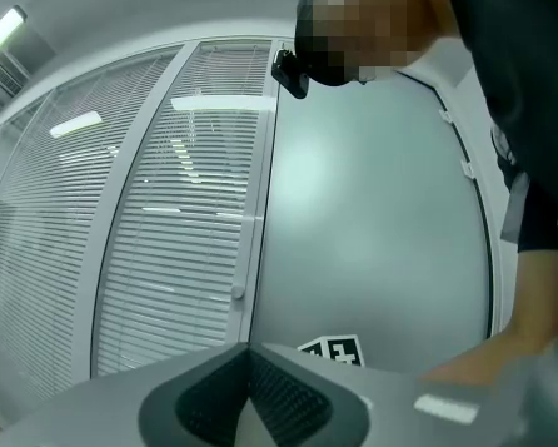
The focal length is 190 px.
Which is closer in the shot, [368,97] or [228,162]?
[228,162]

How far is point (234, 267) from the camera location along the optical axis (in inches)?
16.43

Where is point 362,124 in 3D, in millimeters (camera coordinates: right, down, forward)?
(279, -332, 597)

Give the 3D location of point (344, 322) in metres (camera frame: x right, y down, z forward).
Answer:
(0.162, 0.228, 0.403)

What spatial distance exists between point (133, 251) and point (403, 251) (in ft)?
2.360

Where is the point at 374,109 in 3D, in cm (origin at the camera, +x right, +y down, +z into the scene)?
(35.3, -42.0, 63.2)

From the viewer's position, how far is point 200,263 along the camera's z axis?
413 millimetres

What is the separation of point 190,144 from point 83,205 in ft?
1.306

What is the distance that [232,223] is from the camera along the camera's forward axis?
1.476 ft

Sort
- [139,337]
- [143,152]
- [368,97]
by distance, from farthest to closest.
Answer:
[368,97] → [143,152] → [139,337]

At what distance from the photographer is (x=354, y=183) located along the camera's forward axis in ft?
1.702

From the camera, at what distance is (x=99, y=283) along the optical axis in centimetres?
35.6

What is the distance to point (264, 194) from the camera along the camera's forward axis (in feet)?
1.575

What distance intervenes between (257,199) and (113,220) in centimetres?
41.3

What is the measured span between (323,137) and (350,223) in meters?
0.275

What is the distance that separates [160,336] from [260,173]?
1.597 feet

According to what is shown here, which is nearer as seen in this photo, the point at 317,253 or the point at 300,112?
the point at 317,253

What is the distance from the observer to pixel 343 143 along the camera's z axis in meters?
0.561

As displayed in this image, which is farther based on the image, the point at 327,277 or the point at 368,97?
the point at 368,97

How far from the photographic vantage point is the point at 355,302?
42.0cm

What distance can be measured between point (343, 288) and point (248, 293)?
8.91 inches

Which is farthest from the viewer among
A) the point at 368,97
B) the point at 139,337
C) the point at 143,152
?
the point at 368,97

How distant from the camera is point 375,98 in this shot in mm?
657
